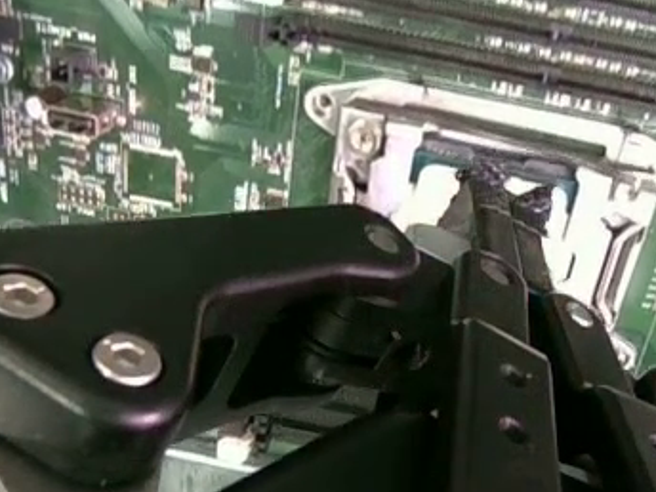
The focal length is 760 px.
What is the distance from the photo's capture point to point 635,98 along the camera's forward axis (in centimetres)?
17.7

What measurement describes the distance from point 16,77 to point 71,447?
0.169 meters

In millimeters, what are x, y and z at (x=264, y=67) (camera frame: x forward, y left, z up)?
(198, 16, 45)

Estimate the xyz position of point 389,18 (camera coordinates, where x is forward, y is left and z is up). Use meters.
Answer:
(0.183, -0.015, 0.054)

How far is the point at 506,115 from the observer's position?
186 millimetres

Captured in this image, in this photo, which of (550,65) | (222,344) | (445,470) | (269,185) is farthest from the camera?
(269,185)

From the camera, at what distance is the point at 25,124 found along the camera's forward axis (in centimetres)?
22.1

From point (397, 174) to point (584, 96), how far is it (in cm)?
5.0

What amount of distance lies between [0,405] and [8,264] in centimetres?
1.5

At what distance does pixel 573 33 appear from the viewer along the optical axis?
17.4 cm

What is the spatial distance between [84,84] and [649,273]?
0.159 meters

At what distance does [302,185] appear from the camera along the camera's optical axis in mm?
209

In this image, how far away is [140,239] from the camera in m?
0.091

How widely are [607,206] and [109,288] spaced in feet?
0.462

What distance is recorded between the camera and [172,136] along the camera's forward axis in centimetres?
21.2

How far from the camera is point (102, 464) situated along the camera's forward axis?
0.235 feet

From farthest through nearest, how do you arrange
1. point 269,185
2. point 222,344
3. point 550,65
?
1. point 269,185
2. point 550,65
3. point 222,344

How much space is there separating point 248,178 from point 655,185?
0.353 ft

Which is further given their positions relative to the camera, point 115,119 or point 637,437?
point 115,119

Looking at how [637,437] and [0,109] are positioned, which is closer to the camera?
[637,437]

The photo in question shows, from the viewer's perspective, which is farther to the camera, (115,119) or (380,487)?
(115,119)

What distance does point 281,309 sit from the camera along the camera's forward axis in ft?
0.324

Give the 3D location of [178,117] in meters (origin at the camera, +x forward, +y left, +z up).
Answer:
(0.209, 0.039, 0.034)
